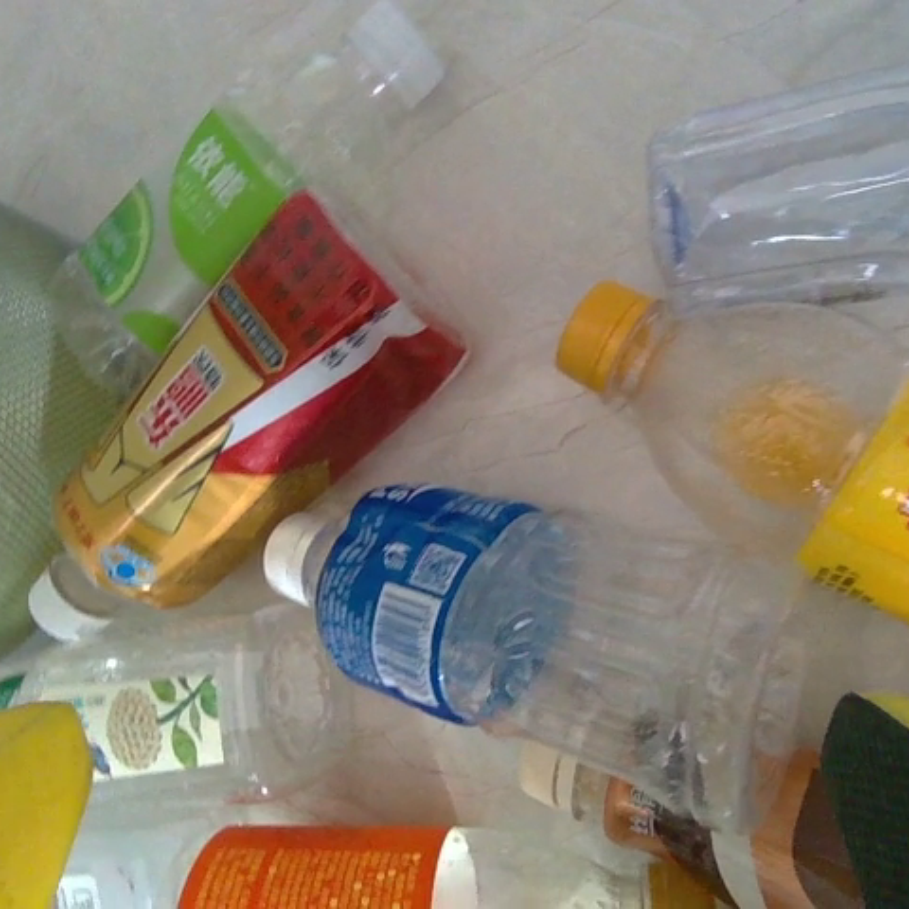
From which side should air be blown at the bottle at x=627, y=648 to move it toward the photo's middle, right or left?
Right.
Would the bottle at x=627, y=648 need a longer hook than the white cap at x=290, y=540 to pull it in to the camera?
No.
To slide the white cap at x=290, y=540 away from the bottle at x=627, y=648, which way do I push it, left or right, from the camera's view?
Left.
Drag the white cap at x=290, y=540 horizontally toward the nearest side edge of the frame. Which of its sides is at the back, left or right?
Right.
